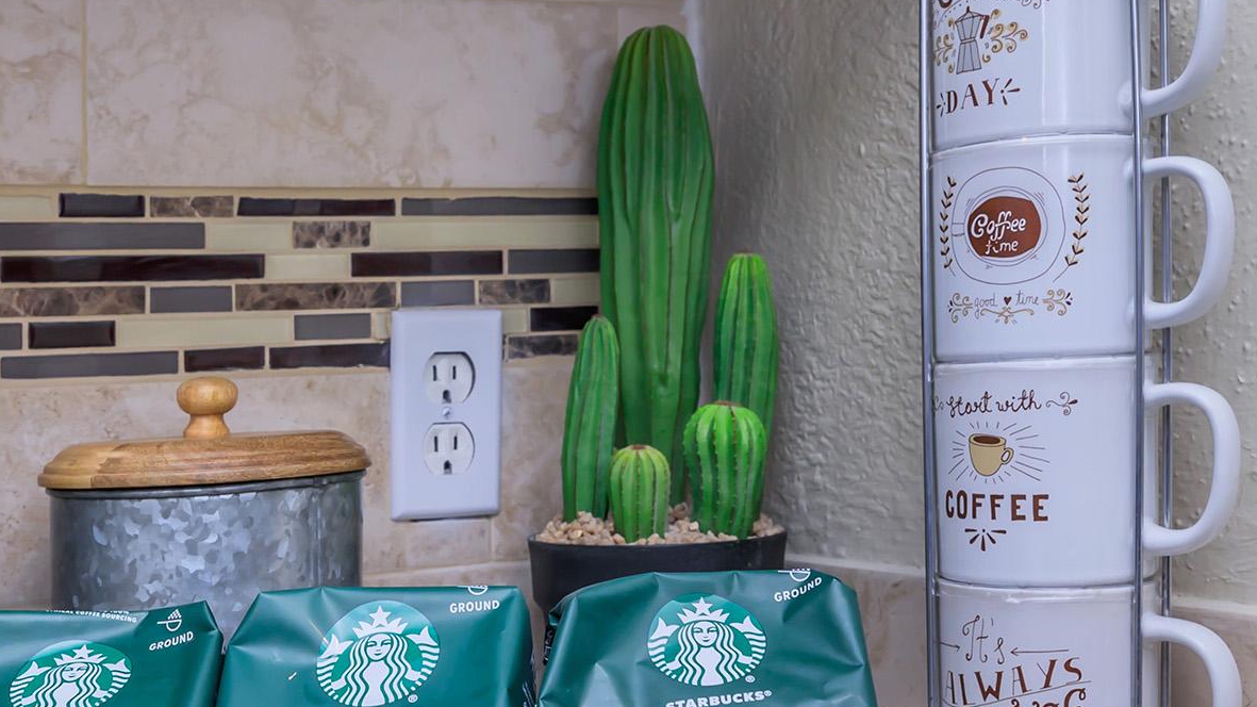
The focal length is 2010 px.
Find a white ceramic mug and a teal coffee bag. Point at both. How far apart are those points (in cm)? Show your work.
White ceramic mug: at (1062, 471), depth ≈ 71.6 cm
Teal coffee bag: at (710, 705), depth ≈ 51.3 cm
Gap in the image plane ≈ 17.3 cm
Depth gap = 71.6 − 51.3 = 20.3 cm
Straight-line distance = √(gap in the image plane² + depth gap²) = √(17.3² + 20.3²) = 26.7 cm
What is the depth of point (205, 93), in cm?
90.9
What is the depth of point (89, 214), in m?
0.890
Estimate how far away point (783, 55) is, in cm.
95.8
